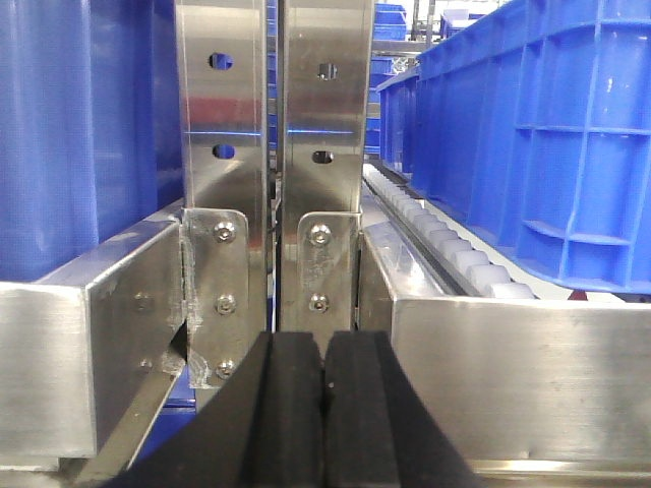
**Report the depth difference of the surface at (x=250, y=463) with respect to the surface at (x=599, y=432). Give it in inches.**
About -4.9 inches

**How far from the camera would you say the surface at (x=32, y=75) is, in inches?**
About 8.5 inches

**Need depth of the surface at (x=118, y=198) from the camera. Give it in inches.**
About 11.7 inches

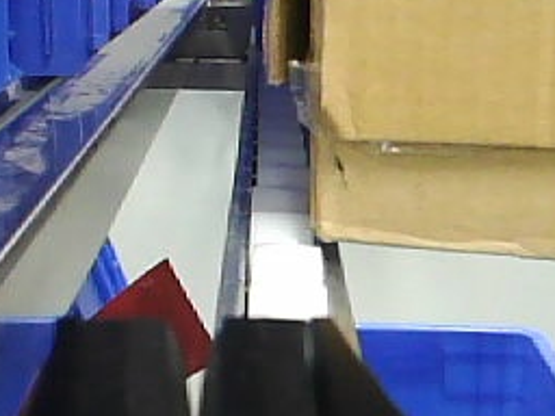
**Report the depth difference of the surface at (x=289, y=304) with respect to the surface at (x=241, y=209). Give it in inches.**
About -3.2 inches

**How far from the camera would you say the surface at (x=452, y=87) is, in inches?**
About 12.6 inches

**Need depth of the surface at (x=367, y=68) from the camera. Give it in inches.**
About 12.7 inches

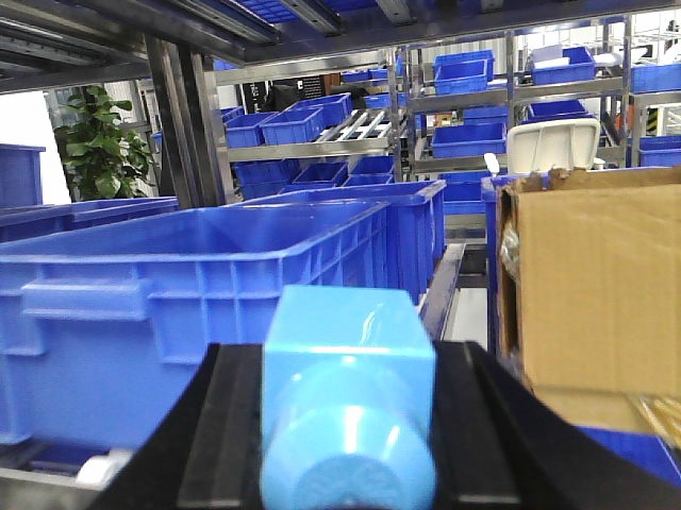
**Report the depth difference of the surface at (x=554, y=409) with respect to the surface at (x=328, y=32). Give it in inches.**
About -25.3 inches

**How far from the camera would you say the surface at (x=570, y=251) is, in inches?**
About 16.3 inches

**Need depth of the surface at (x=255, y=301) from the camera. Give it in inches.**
About 14.7 inches

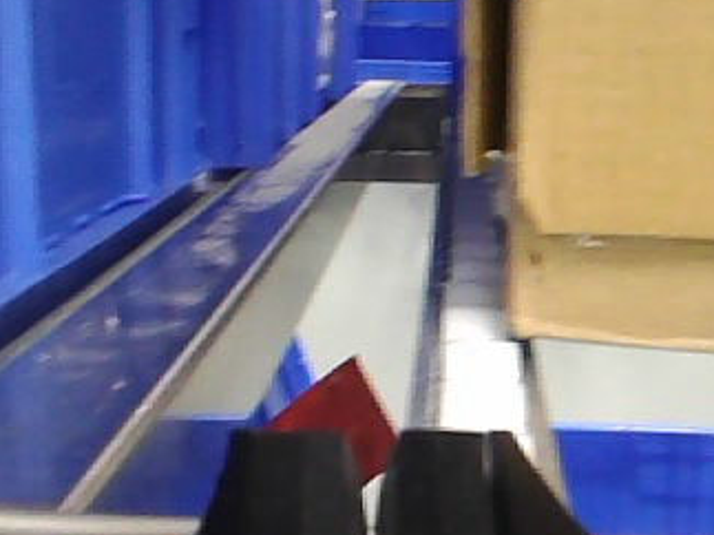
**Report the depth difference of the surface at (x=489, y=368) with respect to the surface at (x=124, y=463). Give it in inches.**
About 2.0 inches

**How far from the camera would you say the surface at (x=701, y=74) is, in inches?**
About 12.0 inches

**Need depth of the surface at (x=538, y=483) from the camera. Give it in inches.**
About 4.1 inches

